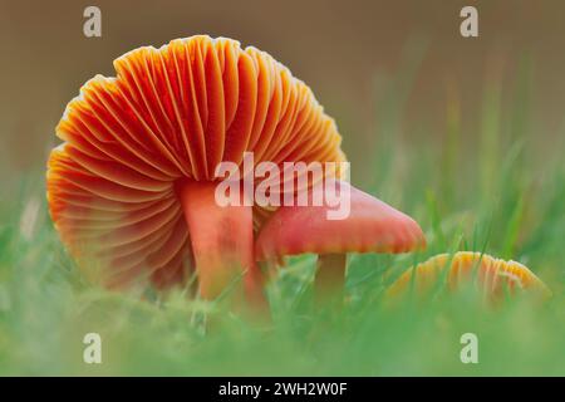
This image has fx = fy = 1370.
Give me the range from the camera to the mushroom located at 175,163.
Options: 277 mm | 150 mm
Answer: 277 mm
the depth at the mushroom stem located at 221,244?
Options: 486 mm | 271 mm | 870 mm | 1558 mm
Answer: 271 mm
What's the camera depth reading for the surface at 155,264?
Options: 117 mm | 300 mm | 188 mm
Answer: 300 mm
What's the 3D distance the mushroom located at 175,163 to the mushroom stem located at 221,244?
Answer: 20 mm.
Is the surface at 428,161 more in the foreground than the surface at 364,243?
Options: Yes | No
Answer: No
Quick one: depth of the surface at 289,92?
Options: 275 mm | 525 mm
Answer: 275 mm
